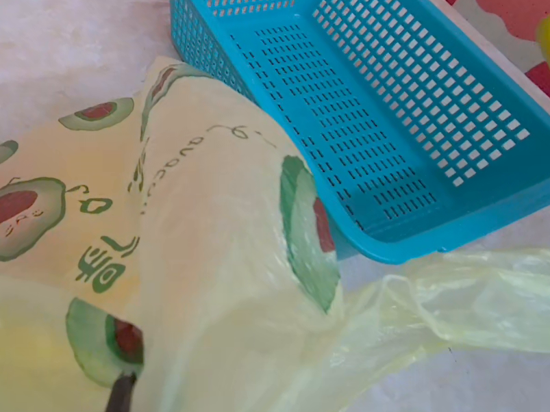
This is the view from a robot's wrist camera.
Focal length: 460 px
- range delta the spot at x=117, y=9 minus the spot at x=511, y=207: 3.6 inches
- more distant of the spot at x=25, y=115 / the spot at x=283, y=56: the spot at x=283, y=56
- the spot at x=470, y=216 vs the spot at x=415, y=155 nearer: the spot at x=470, y=216
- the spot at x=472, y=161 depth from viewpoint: 20.0 inches
